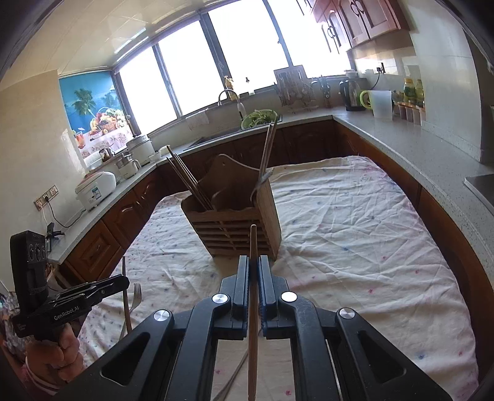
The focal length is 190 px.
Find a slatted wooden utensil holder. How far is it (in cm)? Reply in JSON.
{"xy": [223, 229], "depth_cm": 32.0}
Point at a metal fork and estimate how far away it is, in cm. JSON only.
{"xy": [138, 293], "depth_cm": 34.1}
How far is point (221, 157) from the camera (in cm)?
31.5
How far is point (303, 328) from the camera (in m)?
0.056
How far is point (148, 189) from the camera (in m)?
1.343
